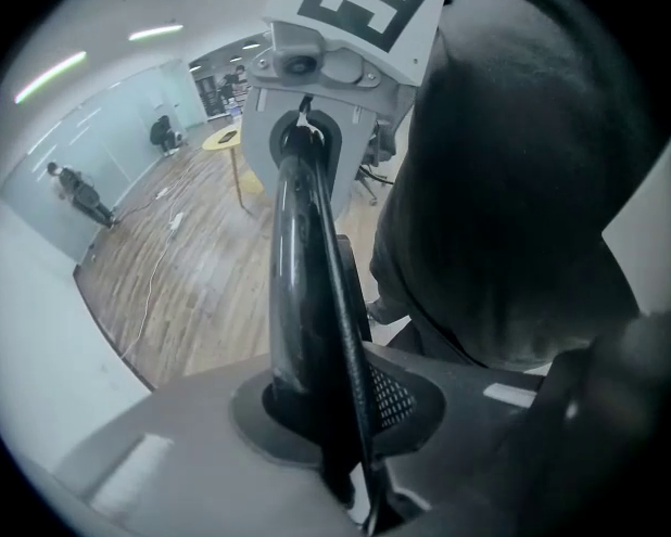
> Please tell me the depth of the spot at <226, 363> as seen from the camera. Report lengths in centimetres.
83.6
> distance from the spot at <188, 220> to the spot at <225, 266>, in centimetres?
90.8
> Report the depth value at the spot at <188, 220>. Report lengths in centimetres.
137.4
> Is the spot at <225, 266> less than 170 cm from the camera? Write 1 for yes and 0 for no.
1
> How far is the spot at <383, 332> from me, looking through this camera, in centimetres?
95.8
